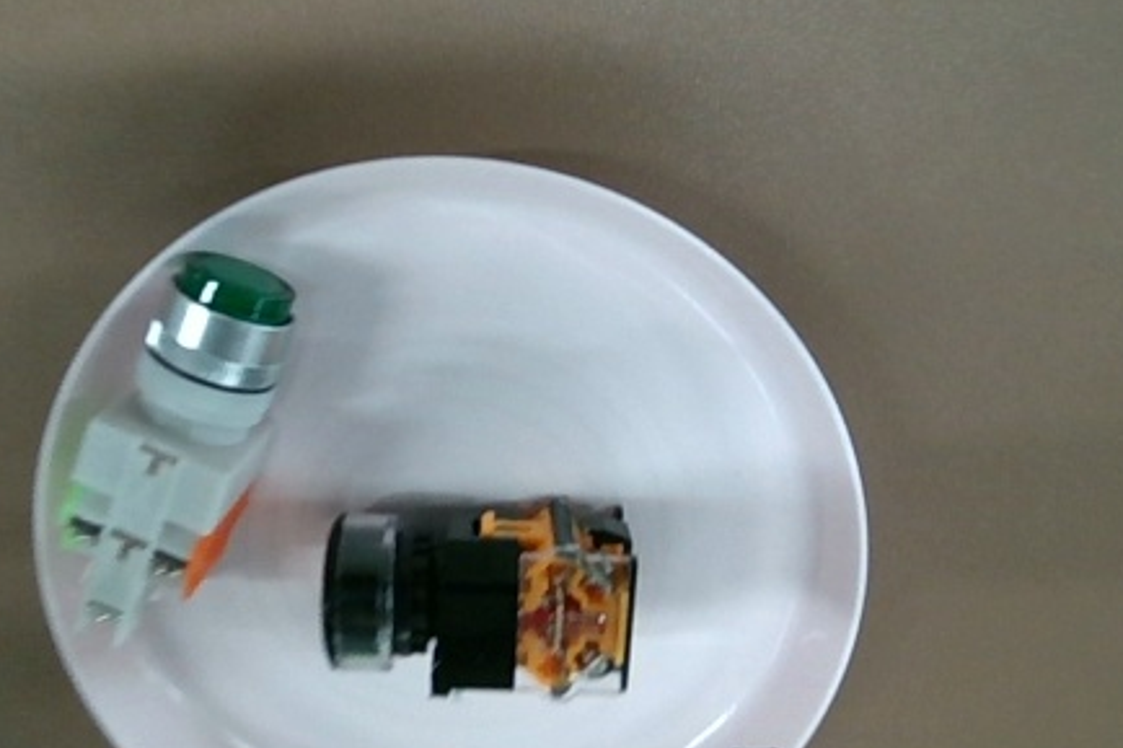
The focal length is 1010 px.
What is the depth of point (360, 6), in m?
0.20
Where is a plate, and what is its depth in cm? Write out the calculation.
Location: (516, 332)
Opposite edges: (34, 534), (865, 534)
Apparent span = 865 − 34 = 831 px
Physical span ≈ 18.5 cm
Distance = focal length × physical span / apparent span = 1010 × 18.5 / 831 = 22.5 cm
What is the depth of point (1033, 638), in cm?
24.2
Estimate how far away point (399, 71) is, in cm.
20.8
